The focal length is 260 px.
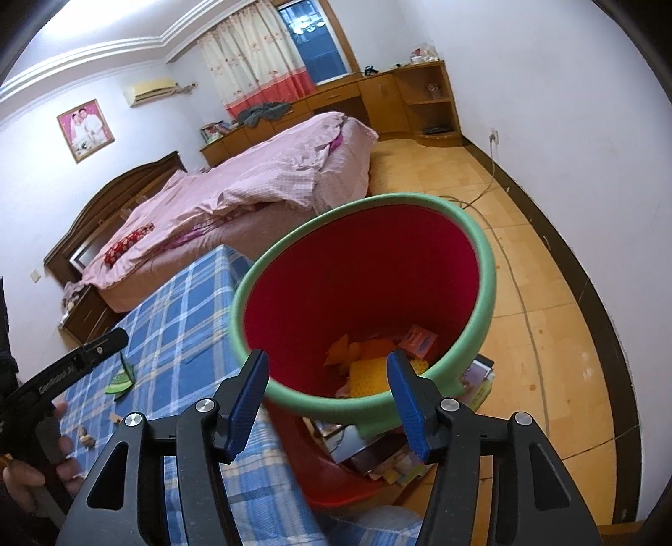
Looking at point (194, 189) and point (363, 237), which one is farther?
point (194, 189)

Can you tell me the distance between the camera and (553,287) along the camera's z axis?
0.69 m

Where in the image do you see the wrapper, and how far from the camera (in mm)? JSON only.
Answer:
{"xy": [120, 382], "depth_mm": 259}

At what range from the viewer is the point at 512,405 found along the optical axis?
514 mm

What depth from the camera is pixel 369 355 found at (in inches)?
16.34

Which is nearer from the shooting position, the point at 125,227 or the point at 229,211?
the point at 229,211

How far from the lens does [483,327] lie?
5.96 inches

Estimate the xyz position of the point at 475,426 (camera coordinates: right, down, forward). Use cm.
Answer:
(4.3, 4.1, 6.1)

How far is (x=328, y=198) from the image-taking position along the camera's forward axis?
802 mm

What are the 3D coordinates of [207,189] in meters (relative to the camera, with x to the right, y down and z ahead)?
(-0.747, -0.593, 1.370)

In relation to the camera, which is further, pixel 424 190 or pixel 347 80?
pixel 347 80

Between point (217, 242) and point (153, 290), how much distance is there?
636mm

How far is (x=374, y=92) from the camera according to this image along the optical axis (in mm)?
2137

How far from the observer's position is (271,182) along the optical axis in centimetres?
74.8

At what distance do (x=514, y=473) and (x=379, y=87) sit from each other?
2957 millimetres

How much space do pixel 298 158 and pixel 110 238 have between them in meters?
2.01

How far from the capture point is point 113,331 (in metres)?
0.16

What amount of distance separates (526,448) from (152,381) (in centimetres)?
35.1
